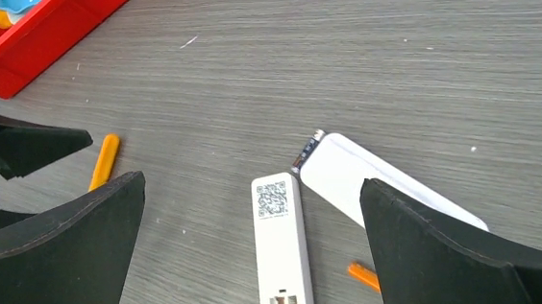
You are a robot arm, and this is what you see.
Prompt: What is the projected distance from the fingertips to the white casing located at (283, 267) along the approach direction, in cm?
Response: 2.3 centimeters

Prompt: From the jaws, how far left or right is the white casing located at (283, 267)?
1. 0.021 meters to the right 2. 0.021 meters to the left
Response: 1.

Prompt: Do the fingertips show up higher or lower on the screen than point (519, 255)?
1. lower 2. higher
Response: 2.

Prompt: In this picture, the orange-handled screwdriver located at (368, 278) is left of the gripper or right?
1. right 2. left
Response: 1.

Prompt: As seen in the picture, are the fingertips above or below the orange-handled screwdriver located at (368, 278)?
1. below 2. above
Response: 2.

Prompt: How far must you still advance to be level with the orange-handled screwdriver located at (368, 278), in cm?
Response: 1.0 centimeters

